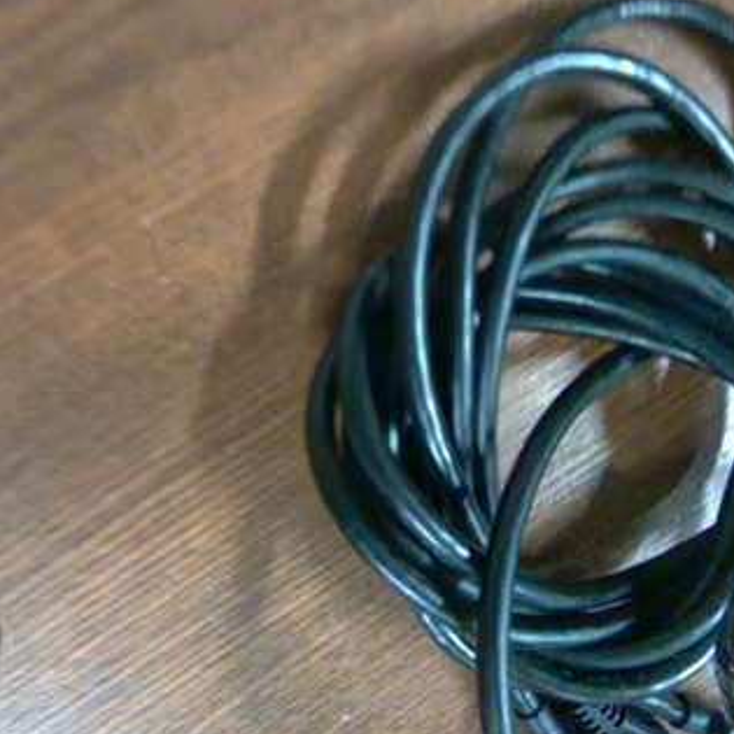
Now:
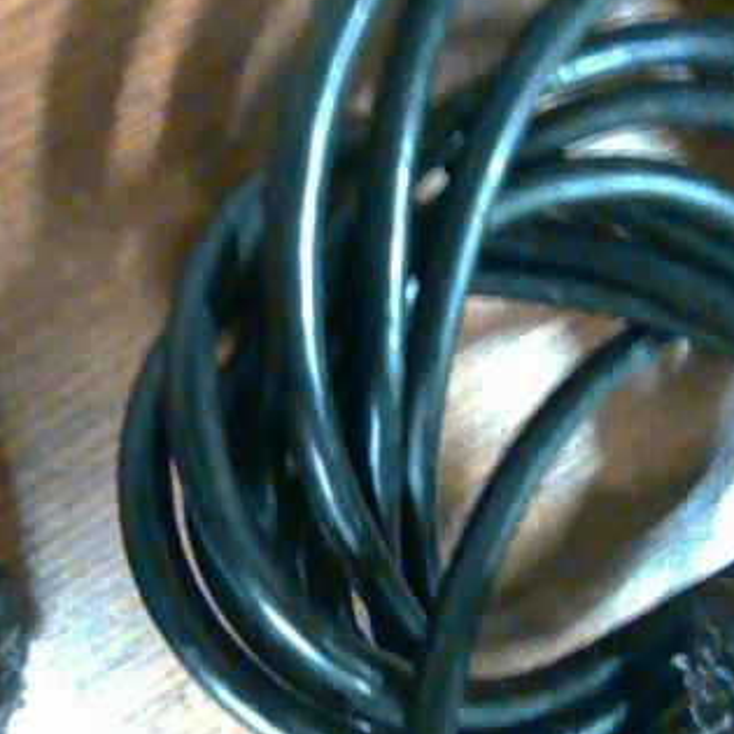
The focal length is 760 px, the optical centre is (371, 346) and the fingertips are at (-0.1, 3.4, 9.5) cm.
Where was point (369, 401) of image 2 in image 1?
[452, 384]
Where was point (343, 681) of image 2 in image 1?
[441, 553]
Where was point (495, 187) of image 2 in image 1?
[522, 257]
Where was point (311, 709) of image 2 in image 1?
[421, 574]
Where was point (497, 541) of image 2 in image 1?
[533, 476]
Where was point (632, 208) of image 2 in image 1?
[612, 269]
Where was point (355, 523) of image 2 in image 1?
[446, 455]
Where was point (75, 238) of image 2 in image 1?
[272, 294]
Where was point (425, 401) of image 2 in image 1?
[486, 385]
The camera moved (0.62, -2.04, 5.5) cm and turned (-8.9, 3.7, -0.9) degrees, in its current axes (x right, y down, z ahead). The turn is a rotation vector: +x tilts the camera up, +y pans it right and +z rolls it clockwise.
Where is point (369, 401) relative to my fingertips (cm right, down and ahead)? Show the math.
Match in image 1: (452, 384)
Lens distortion: small
Without the rotation = (452, 384) rotated by (8.9, -3.7, 0.9) degrees = (403, 267)
Parallax in y = 267 - 401 = -134 px
Pixels from centre = 267 - 346 = -79 px
Depth = (focal length * move down - pixels from centre * move ahead) / parallax = (760 * (-2.04) - (-79) * 5.5) / (-134) = (-1550.4 - (-434.5)) / (-134) = -1115.9 / (-134) = 8.3 cm
Right of the camera = (x - centre x) * depth / focal length = (369 - 371) * 8.3 / 760 = 0.0 cm
Down from the camera = (y - centre y) * depth / focal length = (401 - 346) * 8.3 / 760 = 0.6 cm
Offset = (right, down, depth) - fingertips = (0.0, 0.6, 8.3) - (-0.1, 3.4, 9.5) = (0.1, -2.8, -1.2) cm
If I closed now, would that point be between the fingertips? no
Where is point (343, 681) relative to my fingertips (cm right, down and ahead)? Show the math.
Match in image 1: (441, 553)
Lens distortion: small
Without the rotation = (441, 553) rotated by (8.9, -3.7, 0.9) degrees = (388, 430)
Parallax in y = 430 - 681 = -251 px
Pixels from centre = 430 - 346 = 84 px
Depth = (focal length * move down - pixels from centre * move ahead) / parallax = (760 * (-2.04) - 84 * 5.5) / (-251) = (-1550.4 - 462) / (-251) = -2012.4 / (-251) = 8.0 cm
Right of the camera = (x - centre x) * depth / focal length = (343 - 371) * 8.0 / 760 = -0.3 cm
Down from the camera = (y - centre y) * depth / focal length = (681 - 346) * 8.0 / 760 = 3.5 cm
Offset = (right, down, depth) - fingertips = (-0.3, 3.5, 8.0) - (-0.1, 3.4, 9.5) = (-0.2, 0.1, -1.5) cm
If I closed now, would that point be between the fingertips? yes
